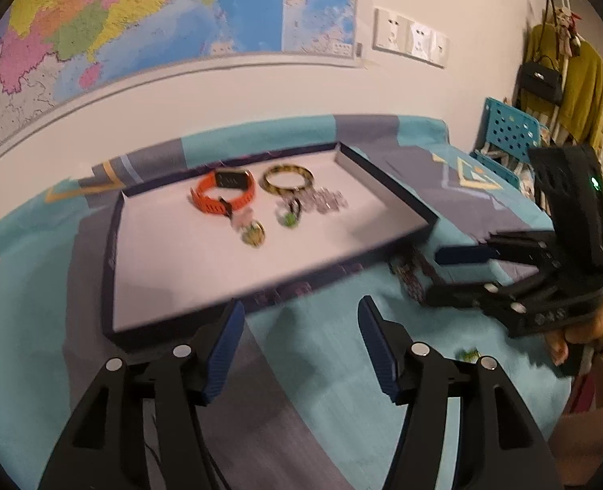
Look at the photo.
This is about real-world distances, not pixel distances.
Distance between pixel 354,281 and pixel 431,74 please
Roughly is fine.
553 millimetres.
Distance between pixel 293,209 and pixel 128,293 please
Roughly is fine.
173 millimetres.
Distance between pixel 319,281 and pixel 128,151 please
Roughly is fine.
318 millimetres.
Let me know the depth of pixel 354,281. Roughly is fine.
199 millimetres.
